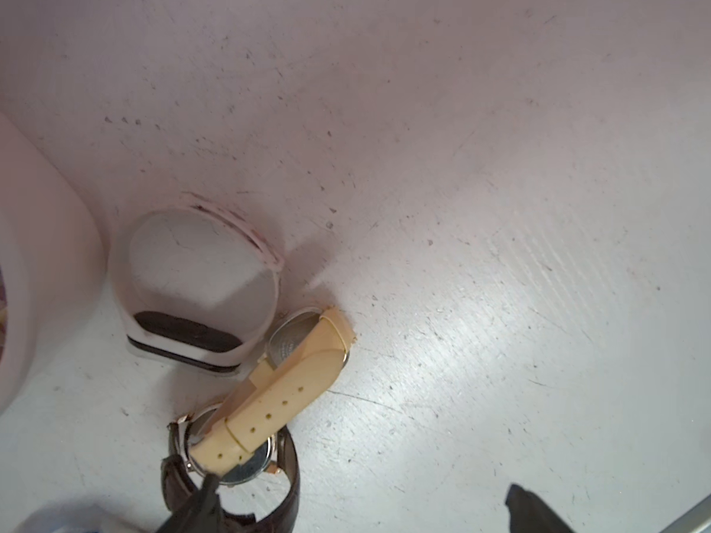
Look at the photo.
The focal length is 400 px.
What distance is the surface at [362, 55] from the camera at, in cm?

16.1 centimeters

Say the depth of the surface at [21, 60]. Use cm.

15.1 centimeters

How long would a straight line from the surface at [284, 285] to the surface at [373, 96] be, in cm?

8.2 centimeters

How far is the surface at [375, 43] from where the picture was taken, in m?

0.161 meters

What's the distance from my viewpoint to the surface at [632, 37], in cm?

16.8 centimeters

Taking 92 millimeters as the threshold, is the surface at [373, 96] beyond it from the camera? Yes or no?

yes

